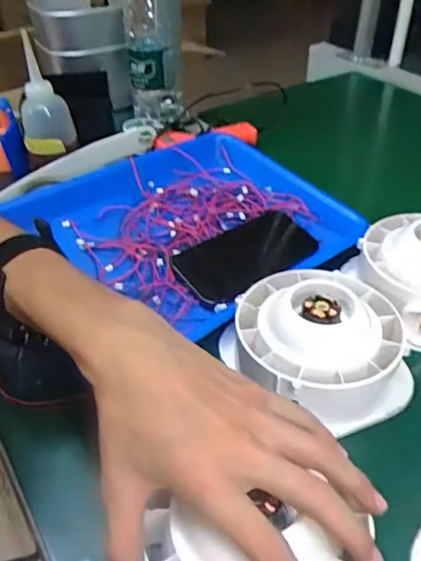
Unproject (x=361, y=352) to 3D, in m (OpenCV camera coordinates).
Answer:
(0.108, 0.052, 0.378)

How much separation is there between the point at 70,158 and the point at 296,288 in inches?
14.51

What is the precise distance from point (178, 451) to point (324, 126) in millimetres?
929

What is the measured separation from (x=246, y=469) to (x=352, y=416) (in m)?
0.15

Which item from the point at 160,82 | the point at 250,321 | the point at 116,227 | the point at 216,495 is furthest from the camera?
the point at 160,82

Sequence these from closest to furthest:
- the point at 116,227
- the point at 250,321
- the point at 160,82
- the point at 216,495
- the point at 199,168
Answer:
the point at 216,495
the point at 250,321
the point at 116,227
the point at 199,168
the point at 160,82

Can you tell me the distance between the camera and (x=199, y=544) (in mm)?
278

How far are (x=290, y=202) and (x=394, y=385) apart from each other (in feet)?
0.85

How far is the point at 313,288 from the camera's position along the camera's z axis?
0.41 metres

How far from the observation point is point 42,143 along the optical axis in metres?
0.64

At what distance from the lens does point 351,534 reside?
10.11 inches

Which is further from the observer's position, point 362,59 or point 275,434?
point 362,59

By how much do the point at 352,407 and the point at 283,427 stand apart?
0.400 ft

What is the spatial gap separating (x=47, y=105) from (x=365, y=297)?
429 millimetres

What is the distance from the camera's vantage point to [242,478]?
0.856ft

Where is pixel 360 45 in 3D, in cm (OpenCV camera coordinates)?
(29.3, -45.9, 102.8)

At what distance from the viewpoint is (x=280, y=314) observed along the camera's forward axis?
400mm

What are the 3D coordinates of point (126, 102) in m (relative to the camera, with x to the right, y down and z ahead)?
(-0.136, -0.289, 0.858)

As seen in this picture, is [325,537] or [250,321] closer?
[325,537]

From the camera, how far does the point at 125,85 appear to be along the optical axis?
0.83m

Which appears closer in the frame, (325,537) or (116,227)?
(325,537)

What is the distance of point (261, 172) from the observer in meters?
0.62

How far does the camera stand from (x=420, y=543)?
1.055 feet
